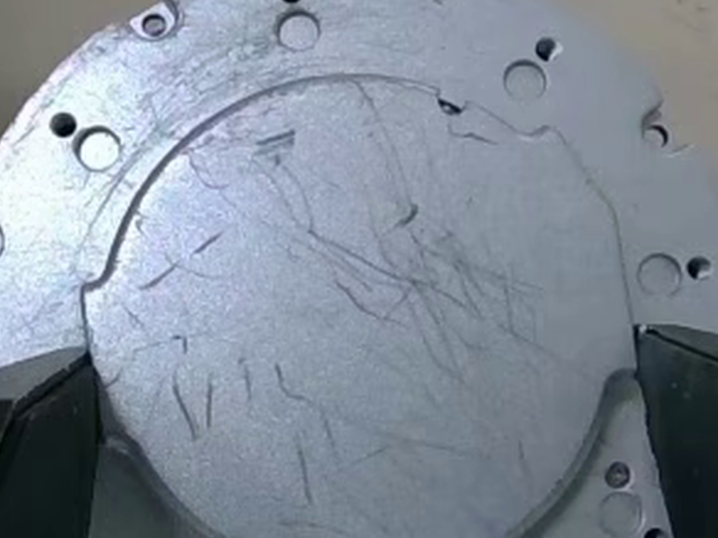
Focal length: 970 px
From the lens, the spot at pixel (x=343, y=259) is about 10 centimeters away.
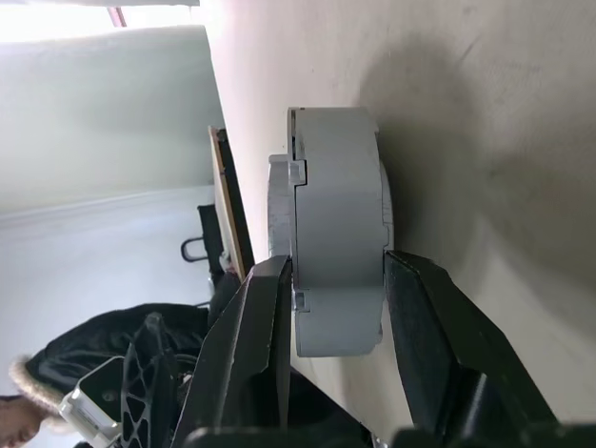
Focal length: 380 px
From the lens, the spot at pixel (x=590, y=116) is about 7 centimeters away.
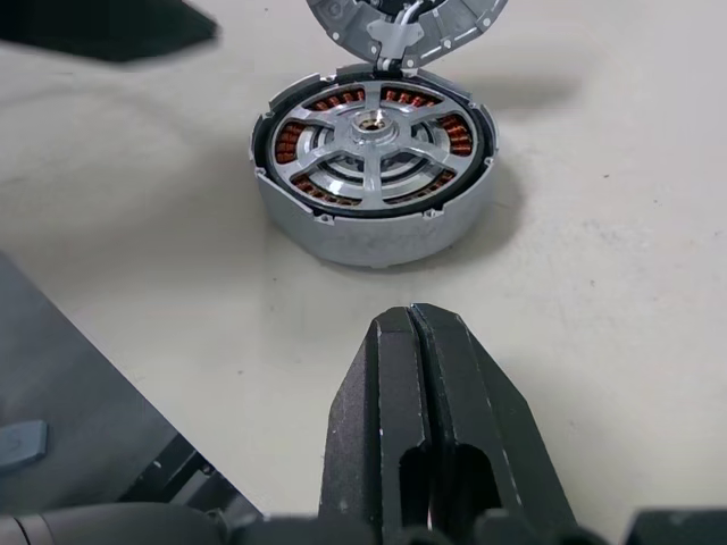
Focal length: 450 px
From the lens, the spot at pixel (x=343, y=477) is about 6 centimeters away.
